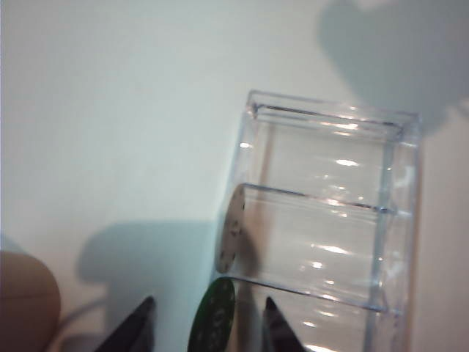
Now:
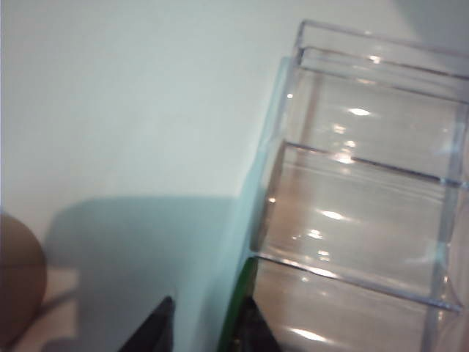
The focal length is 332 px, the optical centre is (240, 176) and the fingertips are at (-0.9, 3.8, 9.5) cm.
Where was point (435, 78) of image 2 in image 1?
[365, 125]
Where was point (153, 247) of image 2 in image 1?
[145, 269]
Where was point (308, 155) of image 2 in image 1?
[266, 190]
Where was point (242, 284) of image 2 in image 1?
[209, 299]
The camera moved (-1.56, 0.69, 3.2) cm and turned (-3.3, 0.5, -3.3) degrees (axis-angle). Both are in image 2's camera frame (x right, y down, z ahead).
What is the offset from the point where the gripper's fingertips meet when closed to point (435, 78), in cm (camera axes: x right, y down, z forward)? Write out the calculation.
In image 1: (365, 125)
Lens distortion: small
With the camera's turn undone = (365, 125) rotated by (3.3, -0.5, 3.3) degrees = (366, 113)
Disparity in x = 366 − 435 = -69 px
Pixels from centre = 366 − 240 = 126 px
Depth = (focal length × move right − pixels from centre × move ahead) ÷ disparity = (332 × (-1.56) − 126 × 3.2) ÷ (-69) = (-517.92 − 403.2) ÷ (-69) = -921.12 ÷ (-69) = 13.3 cm
Right of the camera = (x − centre x) × depth ÷ focal length = (435 − 240) × 13.3 ÷ 332 = 7.8 cm
Down from the camera = (y − centre y) × depth ÷ focal length = (78 − 176) × 13.3 ÷ 332 = -3.9 cm
From the fingertips = (right, down, depth) − fingertips = (7.8, -3.9, 13.3) − (-0.9, 3.8, 9.5) = (8.7, -7.7, 3.8) cm
Is that point where the fingertips would close? no
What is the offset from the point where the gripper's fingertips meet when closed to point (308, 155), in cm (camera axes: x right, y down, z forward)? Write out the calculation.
In image 1: (266, 190)
Lens distortion: small
With the camera's turn undone = (266, 190) rotated by (3.3, -0.5, 3.3) degrees = (263, 172)
Disparity in x = 263 − 308 = -45 px
Pixels from centre = 263 − 240 = 23 px
Depth = (focal length × move right − pixels from centre × move ahead) ÷ disparity = (332 × (-1.56) − 23 × 3.2) ÷ (-45) = (-517.92 − 73.6) ÷ (-45) = -591.52 ÷ (-45) = 13.1 cm
Right of the camera = (x − centre x) × depth ÷ focal length = (308 − 240) × 13.1 ÷ 332 = 2.7 cm
Down from the camera = (y − centre y) × depth ÷ focal length = (155 − 176) × 13.1 ÷ 332 = -0.8 cm
From the fingertips = (right, down, depth) − fingertips = (2.7, -0.8, 13.1) − (-0.9, 3.8, 9.5) = (3.6, -4.6, 3.6) cm
Is that point where the fingertips would close? no
